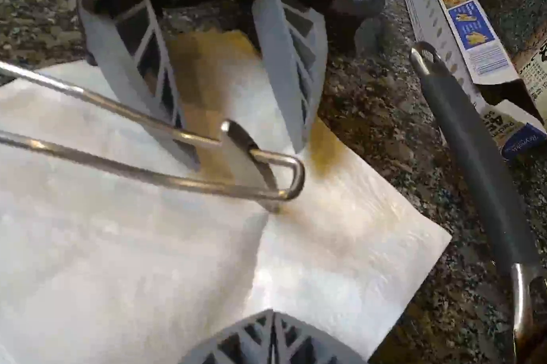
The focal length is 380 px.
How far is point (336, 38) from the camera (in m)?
0.34
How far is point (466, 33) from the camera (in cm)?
29.8
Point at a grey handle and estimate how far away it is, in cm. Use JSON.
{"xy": [492, 188], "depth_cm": 19.7}
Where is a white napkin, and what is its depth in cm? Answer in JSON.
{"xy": [80, 279], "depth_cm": 11.0}
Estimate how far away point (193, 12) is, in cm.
29.3
